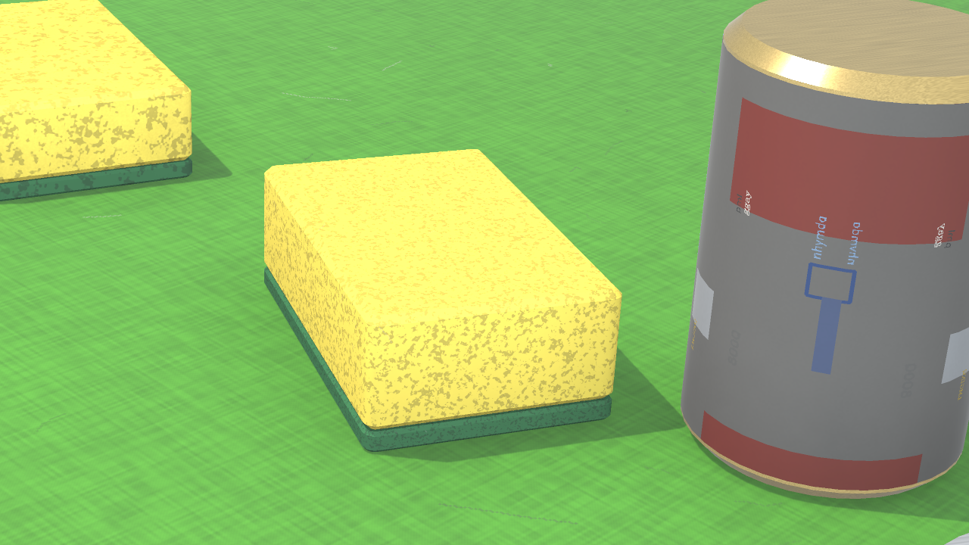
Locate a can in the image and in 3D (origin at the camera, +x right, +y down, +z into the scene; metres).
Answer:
(835,249), at (0.081, -0.005, 0.409)

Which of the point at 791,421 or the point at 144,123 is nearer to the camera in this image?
the point at 791,421

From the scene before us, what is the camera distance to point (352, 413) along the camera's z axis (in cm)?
45.4

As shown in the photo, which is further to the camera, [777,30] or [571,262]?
[571,262]

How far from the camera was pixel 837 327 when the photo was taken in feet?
1.365

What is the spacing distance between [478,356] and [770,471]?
78 millimetres

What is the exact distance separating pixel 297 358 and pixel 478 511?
8.9 centimetres

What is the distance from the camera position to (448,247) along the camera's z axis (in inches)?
18.59

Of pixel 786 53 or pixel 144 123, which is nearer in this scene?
pixel 786 53

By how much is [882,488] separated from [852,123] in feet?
0.315

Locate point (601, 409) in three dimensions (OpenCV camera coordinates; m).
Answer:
(0.031, 0.036, 0.466)

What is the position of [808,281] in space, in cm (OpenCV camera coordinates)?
(7.6, 0.2, 41.4)

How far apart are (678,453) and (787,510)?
0.114 feet

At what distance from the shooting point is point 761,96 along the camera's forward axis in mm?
408

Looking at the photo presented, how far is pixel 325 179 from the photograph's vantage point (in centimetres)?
51.1

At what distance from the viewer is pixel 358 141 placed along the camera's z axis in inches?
25.49

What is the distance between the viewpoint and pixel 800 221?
0.410 m

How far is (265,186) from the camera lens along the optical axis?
518mm
